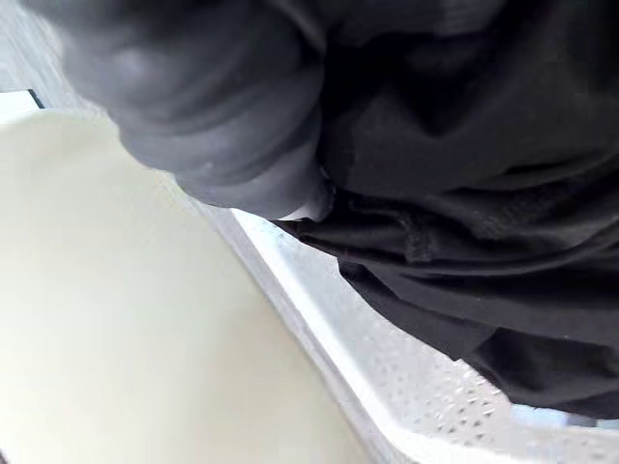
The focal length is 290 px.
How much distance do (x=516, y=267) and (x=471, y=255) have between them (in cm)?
1.0

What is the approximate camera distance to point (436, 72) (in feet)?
0.198

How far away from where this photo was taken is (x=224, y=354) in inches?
9.73

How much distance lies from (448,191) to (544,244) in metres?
0.025

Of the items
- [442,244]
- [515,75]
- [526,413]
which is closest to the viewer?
[515,75]

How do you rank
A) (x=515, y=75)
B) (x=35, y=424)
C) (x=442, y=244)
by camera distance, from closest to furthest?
(x=515, y=75) → (x=442, y=244) → (x=35, y=424)

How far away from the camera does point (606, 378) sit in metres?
0.095

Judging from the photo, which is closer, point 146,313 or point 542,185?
point 542,185

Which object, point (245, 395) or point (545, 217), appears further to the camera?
point (245, 395)

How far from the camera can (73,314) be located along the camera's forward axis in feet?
0.735

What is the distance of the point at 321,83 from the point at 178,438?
0.268m

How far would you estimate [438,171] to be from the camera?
0.071 m

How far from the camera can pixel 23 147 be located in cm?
23.5

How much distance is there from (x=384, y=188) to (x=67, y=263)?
253mm

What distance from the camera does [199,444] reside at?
0.744ft

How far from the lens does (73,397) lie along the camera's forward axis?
0.220m

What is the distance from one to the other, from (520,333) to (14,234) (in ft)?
1.034

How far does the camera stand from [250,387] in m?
0.243

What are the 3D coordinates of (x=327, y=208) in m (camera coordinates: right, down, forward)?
(0.008, -0.011, 0.091)

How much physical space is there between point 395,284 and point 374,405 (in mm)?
185

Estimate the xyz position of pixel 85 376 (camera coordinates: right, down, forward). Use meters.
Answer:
(-0.168, 0.104, 0.223)

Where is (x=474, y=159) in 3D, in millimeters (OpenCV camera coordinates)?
(39, -19, 66)

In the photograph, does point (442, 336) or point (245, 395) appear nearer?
point (442, 336)
